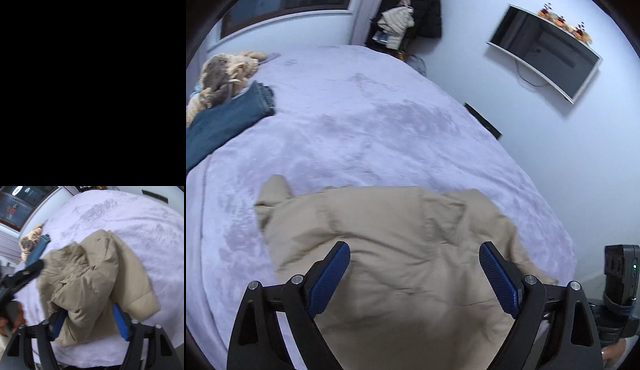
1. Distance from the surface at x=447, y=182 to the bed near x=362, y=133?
23.1 cm
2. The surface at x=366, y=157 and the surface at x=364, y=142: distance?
4.7 cm
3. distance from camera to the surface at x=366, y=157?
35.9 cm
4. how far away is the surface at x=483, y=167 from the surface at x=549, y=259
31.8 cm
